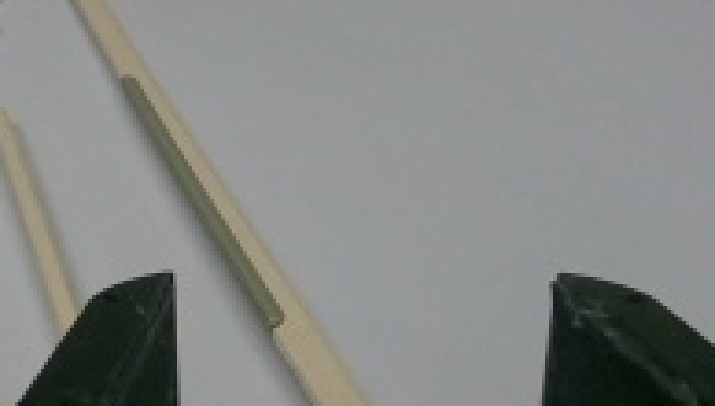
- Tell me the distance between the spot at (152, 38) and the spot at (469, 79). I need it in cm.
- 14.2 centimetres
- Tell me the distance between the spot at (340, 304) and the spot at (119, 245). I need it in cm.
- 7.4 centimetres
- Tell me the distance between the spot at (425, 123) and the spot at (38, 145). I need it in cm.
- 14.6 centimetres
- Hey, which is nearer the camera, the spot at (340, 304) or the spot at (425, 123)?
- the spot at (340, 304)
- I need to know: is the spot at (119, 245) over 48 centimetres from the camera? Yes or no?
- no
